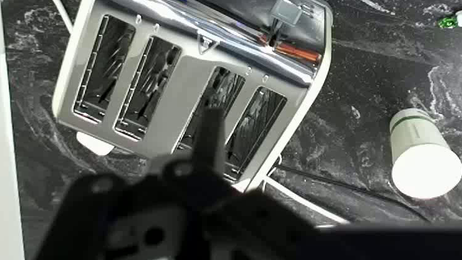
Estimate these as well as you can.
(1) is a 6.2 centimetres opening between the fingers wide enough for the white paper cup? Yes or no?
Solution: no
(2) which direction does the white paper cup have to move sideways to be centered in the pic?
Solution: left
